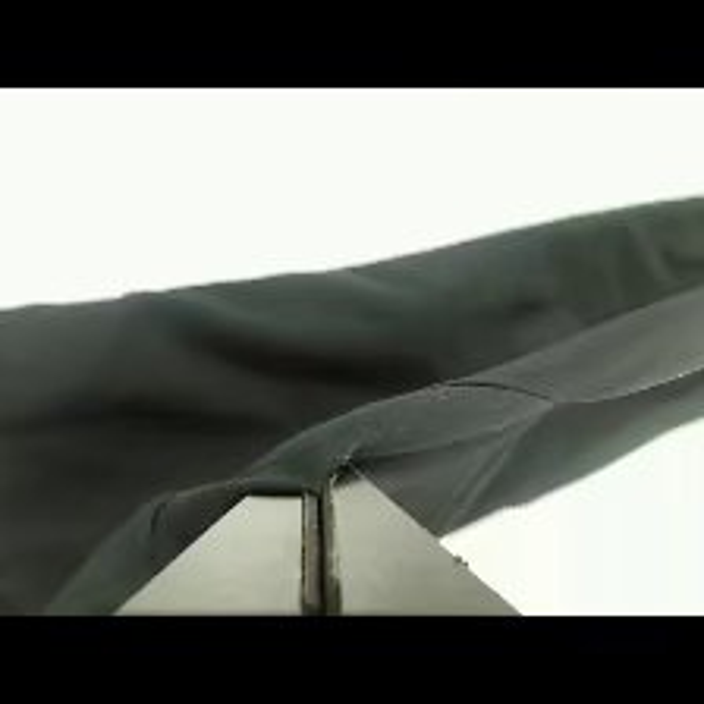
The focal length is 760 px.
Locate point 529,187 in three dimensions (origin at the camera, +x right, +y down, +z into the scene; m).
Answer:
(0.116, -0.102, 0.436)

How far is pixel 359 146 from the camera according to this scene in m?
0.36

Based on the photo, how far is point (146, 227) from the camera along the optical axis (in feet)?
0.96

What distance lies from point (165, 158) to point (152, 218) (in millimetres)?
25

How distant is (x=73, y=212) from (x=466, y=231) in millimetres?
212

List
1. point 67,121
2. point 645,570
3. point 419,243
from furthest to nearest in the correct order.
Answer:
point 645,570
point 419,243
point 67,121

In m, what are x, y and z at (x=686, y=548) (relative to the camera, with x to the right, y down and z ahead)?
(0.267, 0.138, 0.561)

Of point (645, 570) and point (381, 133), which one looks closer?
point (381, 133)

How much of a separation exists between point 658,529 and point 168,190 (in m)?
0.42

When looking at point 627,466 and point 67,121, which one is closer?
point 67,121

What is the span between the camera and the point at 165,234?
298 millimetres

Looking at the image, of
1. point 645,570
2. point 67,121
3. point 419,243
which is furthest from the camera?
point 645,570

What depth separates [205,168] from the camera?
309 millimetres

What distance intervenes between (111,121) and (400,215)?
150 millimetres

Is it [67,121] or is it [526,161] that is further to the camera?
[526,161]

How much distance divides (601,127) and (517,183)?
0.317ft

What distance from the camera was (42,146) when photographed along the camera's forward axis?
0.27 m

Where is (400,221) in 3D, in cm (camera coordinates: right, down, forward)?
(3.6, -7.1, 37.5)

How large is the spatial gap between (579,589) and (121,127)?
38.4 cm

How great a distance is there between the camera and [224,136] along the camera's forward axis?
0.31 metres

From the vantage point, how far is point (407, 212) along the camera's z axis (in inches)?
14.88

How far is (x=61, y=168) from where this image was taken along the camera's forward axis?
273 mm

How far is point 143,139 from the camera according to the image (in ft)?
0.96
